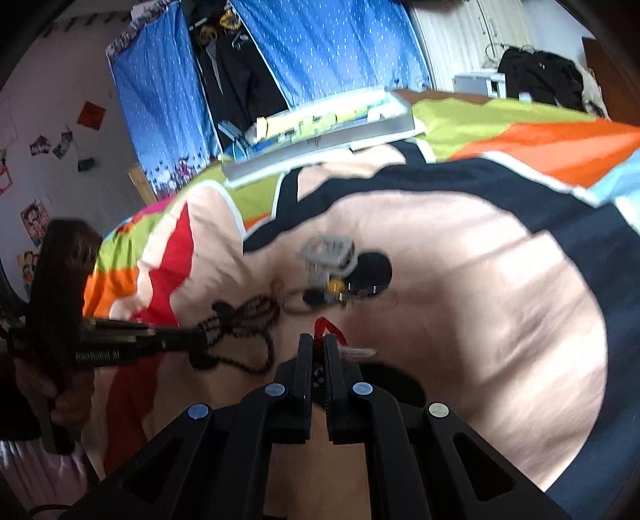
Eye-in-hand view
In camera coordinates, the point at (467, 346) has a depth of 13.5 cm.
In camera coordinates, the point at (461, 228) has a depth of 20.2 cm.
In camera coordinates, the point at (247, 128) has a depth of 100.7 cm.
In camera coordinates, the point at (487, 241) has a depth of 17.5 cm.
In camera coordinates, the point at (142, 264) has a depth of 40.3 cm.
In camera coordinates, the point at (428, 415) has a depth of 6.0 cm.
